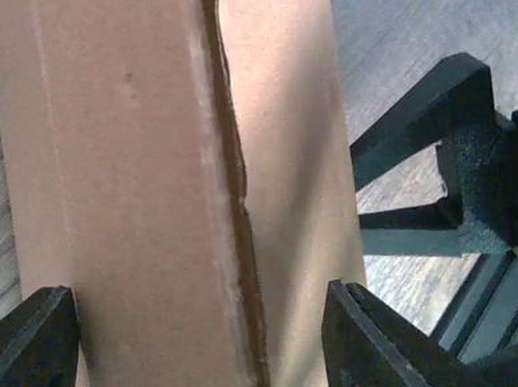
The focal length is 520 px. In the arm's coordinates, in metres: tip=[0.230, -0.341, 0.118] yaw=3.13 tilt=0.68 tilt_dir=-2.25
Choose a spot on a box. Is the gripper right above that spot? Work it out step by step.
Box: at (179, 224)
Where the gripper would land: (201, 315)
Error right in the image ≈ -0.011 m
Error up in the image ≈ 0.019 m
Image right, in the arm's axes = (cos(yaw), sin(yaw)) = (cos(3.13), sin(3.13)) = (-1.000, 0.012)
Image up, in the arm's axes = (-sin(yaw), cos(yaw)) = (-0.012, -1.000)
Move = error right · image right + error up · image up = -0.011 · (-1.000, 0.012) + 0.019 · (-0.012, -1.000) = (0.011, -0.019) m
Goal = tip + move = (0.230, -0.341) + (0.011, -0.019) = (0.241, -0.360) m
Length of the move = √(0.011² + (-0.019)²) = 0.022 m
Lined up (within 0.02 m)? 0.022 ≥ 0.02, so no
